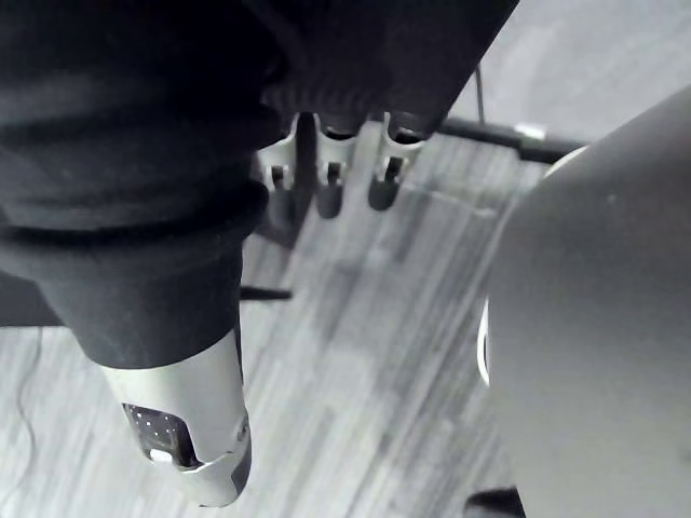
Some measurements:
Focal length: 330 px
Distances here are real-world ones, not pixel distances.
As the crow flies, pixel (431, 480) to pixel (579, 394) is 55 cm.
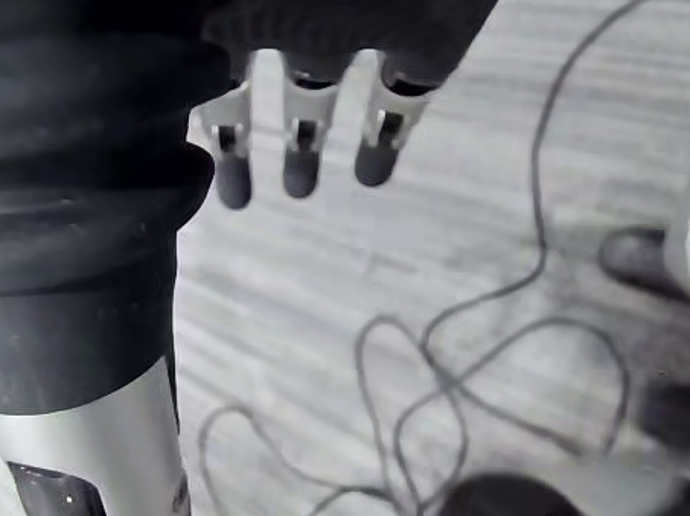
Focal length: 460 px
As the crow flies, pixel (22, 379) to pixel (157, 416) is 2 cm.
